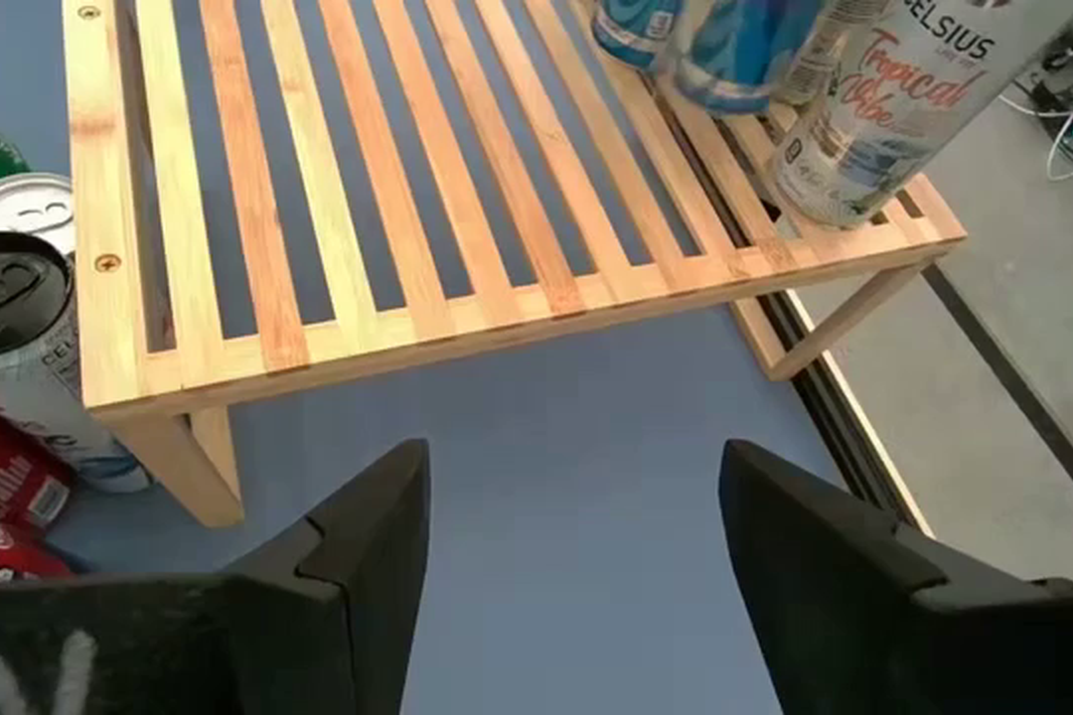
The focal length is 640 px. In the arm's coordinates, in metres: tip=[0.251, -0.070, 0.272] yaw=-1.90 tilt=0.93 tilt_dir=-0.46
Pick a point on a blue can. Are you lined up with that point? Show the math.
Blue can: pixel (640, 48)
Where the gripper would land, going straight down: (453, 665)
Offset right in the image ~ 0.062 m
Offset up in the image ~ 0.260 m
Image right, in the arm's axes = (cos(yaw), sin(yaw)) = (cos(-1.90), sin(-1.90)) = (-0.323, -0.946)
Image up, in the arm's axes = (-sin(yaw), cos(yaw)) = (0.946, -0.323)
Move = offset right * image right + offset up * image up = 0.062 * (-0.323, -0.946) + 0.260 * (0.946, -0.323) = (0.226, -0.143) m
New position = tip + move = (0.251, -0.070) + (0.226, -0.143) = (0.477, -0.213) m
Length of the move = sqrt(0.226**2 + (-0.143)**2) = 0.267 m
Lined up (within 0.02 m)? 0.267 >= 0.02, so no
